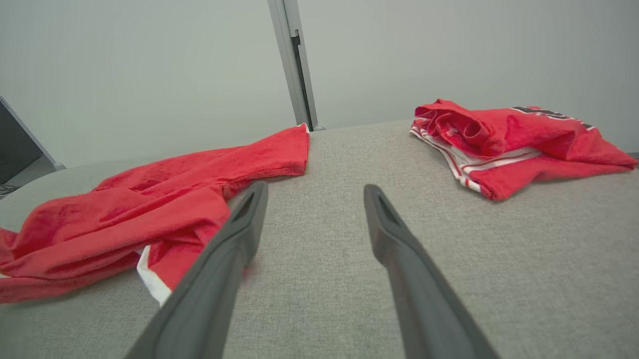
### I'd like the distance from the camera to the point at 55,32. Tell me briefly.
Maybe 64.1 cm.

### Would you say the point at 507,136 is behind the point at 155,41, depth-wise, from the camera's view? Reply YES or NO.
NO

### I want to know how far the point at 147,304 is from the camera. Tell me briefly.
I'd estimate 20.1 cm.

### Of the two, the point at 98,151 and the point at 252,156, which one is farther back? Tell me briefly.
The point at 98,151, it's more distant.

